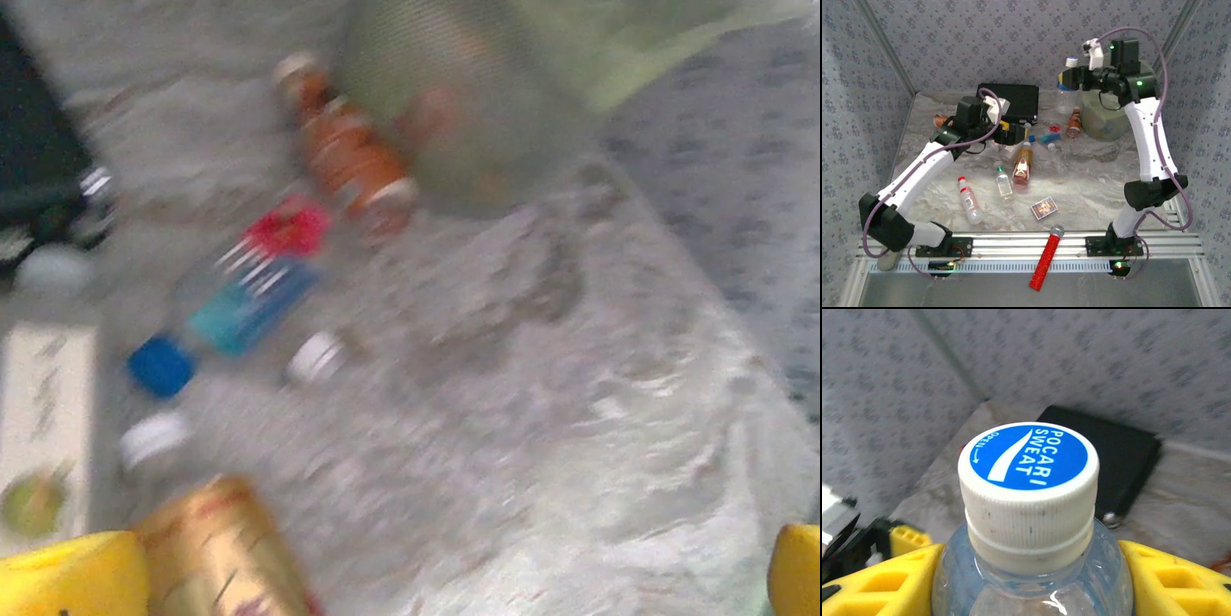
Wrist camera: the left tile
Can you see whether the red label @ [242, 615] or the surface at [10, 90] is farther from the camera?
The surface at [10, 90]
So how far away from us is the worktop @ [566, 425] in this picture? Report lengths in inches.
18.5 in
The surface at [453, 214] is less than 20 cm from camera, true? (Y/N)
N
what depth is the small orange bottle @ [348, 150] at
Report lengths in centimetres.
43.1 cm
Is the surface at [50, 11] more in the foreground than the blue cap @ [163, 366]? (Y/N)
N
